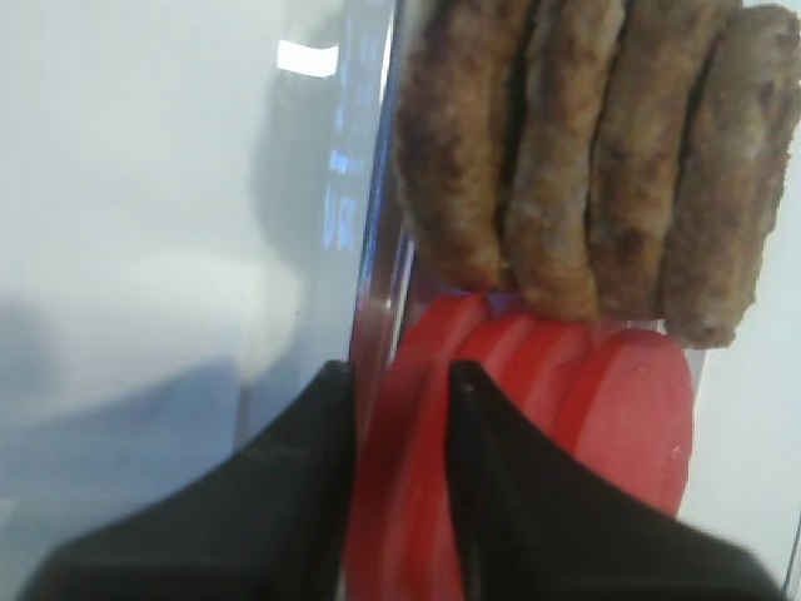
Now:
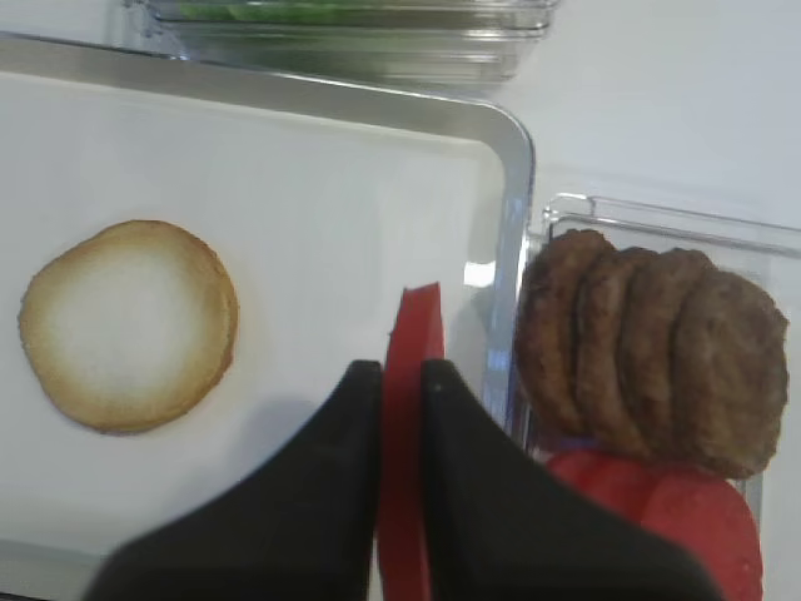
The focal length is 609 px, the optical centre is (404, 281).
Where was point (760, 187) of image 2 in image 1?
out of view
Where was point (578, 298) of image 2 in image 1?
[535, 22]
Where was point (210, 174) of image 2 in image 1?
out of view
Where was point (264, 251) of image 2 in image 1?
out of view
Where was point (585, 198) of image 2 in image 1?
out of view
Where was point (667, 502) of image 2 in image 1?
[609, 385]
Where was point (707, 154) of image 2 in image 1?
out of view
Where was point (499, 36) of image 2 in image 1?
out of view
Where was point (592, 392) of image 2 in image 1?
[539, 221]
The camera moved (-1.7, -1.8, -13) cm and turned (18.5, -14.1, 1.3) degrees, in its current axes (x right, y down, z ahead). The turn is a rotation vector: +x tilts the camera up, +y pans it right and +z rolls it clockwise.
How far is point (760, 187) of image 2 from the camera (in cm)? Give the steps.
In image 1: out of view, so can't triangulate
Depth by eye ≈ 32.4 cm
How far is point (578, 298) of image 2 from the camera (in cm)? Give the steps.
In image 1: (535, 22)
Lens distortion: small
Corrected for the turn = (535, 22) rotated by (-18.5, 14.1, -1.3) degrees = (683, 217)
Disparity in x = 683 − 578 = 105 px
Pixels from centre = 683 − 404 = 279 px
Depth = (focal length × move right − pixels from centre × move ahead) / disparity = (609 × (-1.7) − 279 × (-13)) / 105 = (-1035.3 − (-3627)) / 105 = 2591.7 / 105 = 24.7 cm
